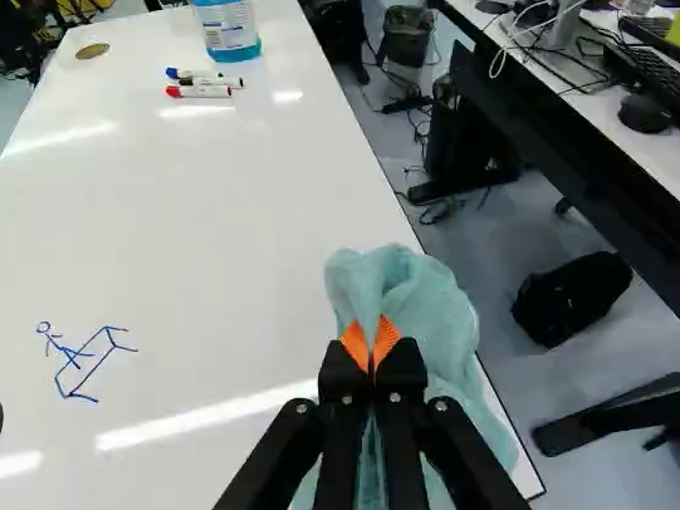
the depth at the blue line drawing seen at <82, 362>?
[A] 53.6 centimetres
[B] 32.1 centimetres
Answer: [B] 32.1 centimetres
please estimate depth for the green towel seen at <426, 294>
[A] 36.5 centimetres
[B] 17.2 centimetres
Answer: [B] 17.2 centimetres
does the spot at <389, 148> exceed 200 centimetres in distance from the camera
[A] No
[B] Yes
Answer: [A] No
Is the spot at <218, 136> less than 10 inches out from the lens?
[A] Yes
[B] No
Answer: [B] No
